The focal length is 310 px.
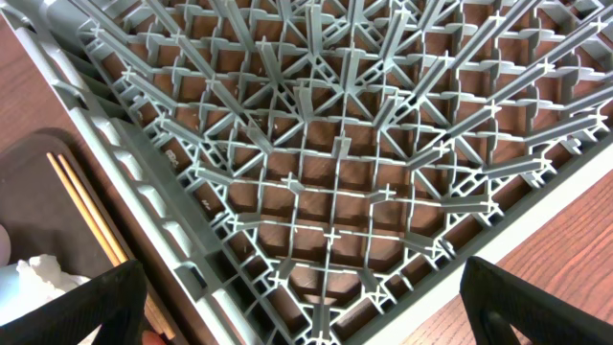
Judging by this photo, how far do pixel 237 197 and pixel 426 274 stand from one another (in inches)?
8.21

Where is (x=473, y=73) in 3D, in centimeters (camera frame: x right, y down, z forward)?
(18.0, -10.3, 32.7)

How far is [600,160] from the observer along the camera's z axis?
0.919ft

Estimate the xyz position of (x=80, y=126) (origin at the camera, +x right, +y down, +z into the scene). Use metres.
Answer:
(-0.182, -0.036, 0.252)

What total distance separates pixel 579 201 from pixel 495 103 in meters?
0.132

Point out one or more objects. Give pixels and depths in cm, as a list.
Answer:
- rack (326, 182): 32.7 cm

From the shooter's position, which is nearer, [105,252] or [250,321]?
[250,321]

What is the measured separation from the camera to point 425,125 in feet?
1.052

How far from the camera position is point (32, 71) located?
37.6 centimetres

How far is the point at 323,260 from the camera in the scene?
1.040 feet

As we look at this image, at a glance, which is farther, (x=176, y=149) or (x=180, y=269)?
(x=176, y=149)

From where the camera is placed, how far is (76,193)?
34.4 cm

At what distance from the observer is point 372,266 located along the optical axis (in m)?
0.314

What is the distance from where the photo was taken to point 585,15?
32.2 cm

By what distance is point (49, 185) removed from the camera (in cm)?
35.0

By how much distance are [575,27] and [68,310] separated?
450 mm

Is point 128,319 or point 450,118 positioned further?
point 450,118

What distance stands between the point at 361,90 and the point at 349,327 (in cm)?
24.1
